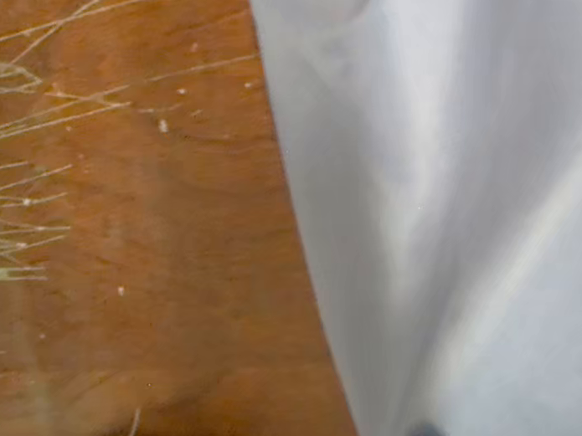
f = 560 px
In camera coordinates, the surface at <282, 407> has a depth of 6 inches.
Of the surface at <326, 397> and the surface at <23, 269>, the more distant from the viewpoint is the surface at <23, 269>.
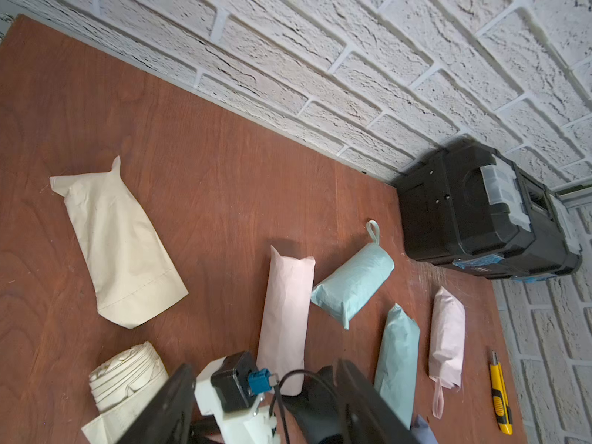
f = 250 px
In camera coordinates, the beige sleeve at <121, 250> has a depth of 10 inches.
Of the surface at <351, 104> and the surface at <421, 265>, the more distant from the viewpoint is the surface at <421, 265>.
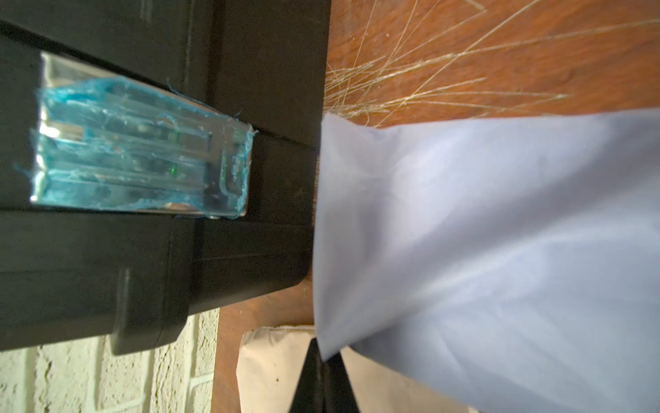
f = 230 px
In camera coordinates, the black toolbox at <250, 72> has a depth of 5 inches.
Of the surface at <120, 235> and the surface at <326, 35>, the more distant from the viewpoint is the surface at <326, 35>.
